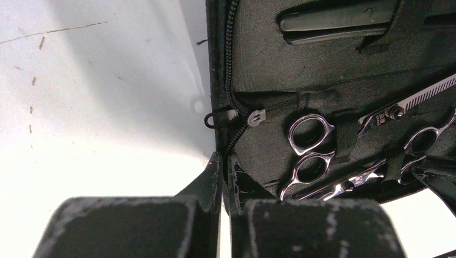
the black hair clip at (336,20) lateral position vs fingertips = Right by 2.1 inches
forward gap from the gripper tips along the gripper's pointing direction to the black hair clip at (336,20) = 1.2 inches
